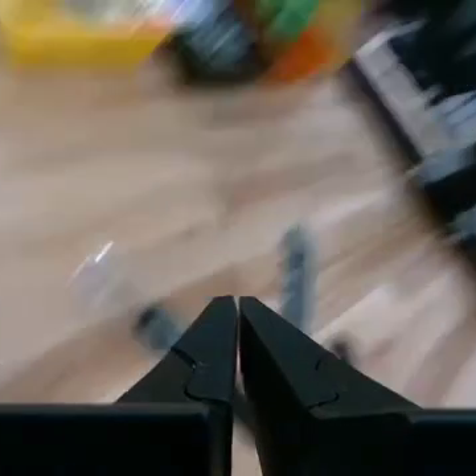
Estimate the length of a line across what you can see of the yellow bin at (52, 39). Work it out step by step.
Real size ≈ 14.0 cm
Edges: (3, 31), (167, 35)
Apparent size = √((167 − 3)² + (35 − 31)²) = 164 px
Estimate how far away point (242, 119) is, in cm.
46.7
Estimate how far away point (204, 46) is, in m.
0.432
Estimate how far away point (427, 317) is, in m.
0.490
